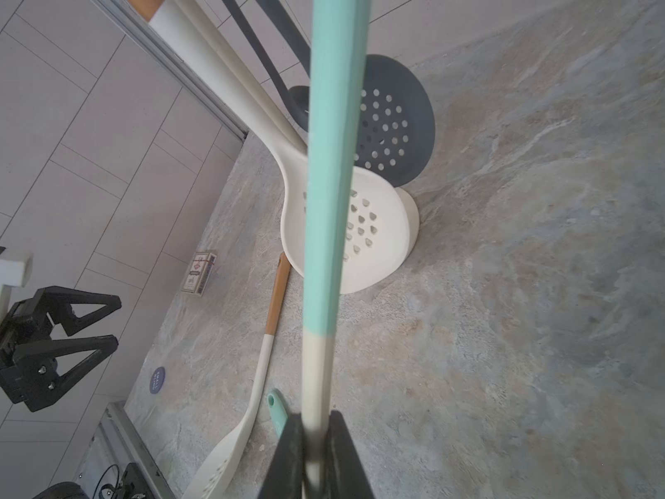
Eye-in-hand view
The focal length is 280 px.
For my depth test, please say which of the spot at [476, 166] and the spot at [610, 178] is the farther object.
The spot at [476, 166]
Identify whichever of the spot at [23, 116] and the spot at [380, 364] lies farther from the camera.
The spot at [23, 116]
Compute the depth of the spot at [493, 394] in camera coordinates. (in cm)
24.4 centimeters
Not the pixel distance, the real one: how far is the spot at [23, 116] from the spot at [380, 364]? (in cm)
75.1 centimeters
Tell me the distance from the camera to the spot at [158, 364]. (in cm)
56.3 centimeters
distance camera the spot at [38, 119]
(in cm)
51.2 centimeters
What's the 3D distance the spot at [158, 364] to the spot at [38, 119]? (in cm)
50.6 centimeters
